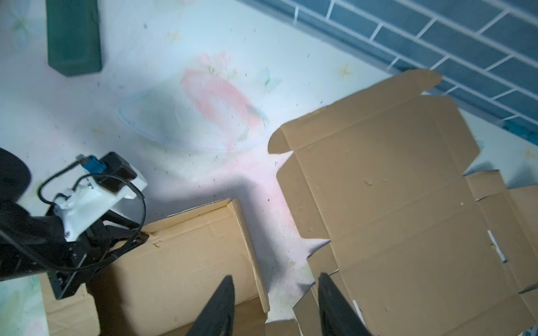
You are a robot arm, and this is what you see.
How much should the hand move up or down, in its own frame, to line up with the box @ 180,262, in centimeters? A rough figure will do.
down 18 centimeters
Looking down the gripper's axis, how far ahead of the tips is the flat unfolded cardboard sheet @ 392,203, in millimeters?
219 millimeters
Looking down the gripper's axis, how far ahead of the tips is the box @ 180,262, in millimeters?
165 millimeters
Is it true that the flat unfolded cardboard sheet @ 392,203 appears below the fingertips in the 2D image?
no
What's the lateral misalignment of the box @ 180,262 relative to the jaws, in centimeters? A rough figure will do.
left 16 centimeters
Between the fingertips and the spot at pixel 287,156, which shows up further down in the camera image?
the fingertips
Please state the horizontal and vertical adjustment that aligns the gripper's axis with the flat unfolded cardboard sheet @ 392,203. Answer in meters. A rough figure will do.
right 0.22 meters; down 0.11 meters
